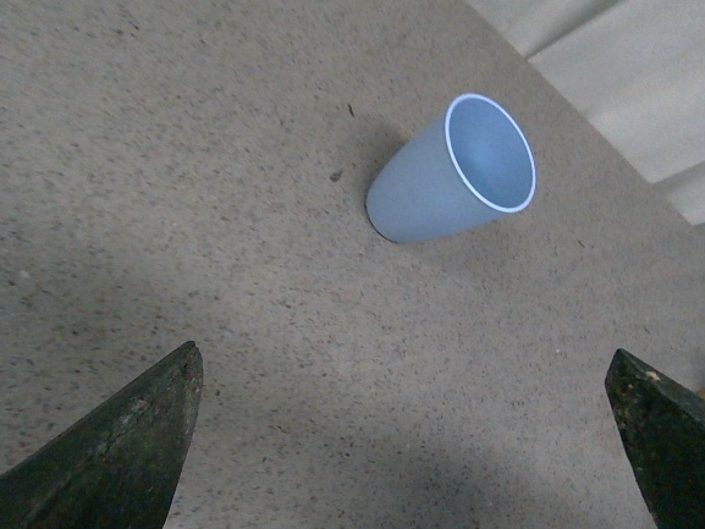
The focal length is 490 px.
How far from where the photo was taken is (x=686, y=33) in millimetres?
483

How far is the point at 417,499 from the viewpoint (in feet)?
1.037

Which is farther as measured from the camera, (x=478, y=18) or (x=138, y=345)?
(x=478, y=18)

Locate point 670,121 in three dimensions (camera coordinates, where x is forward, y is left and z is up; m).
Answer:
(0.566, -0.373, 0.168)

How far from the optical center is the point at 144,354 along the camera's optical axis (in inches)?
10.01

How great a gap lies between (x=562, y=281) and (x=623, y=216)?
174mm

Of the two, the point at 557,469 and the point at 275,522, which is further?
the point at 557,469

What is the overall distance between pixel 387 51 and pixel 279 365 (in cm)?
29.6

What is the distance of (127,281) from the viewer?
0.853 ft

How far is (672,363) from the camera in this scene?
53.8 cm

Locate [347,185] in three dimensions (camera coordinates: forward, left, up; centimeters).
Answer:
(36.3, 0.4, 5.9)

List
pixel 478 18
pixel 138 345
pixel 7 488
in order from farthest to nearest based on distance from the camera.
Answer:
pixel 478 18, pixel 138 345, pixel 7 488

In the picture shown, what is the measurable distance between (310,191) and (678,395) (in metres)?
0.284

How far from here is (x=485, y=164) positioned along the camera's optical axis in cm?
34.1

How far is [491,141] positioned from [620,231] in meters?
0.322

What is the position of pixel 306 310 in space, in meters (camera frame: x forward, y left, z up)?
(0.314, 0.030, -0.030)

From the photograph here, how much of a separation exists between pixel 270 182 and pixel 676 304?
527 mm

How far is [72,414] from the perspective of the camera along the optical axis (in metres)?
0.229

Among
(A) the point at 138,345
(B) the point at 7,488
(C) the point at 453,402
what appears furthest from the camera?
(C) the point at 453,402

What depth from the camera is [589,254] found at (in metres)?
0.517

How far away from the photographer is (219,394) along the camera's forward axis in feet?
0.883

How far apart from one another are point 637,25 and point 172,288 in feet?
1.684

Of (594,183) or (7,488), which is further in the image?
(594,183)
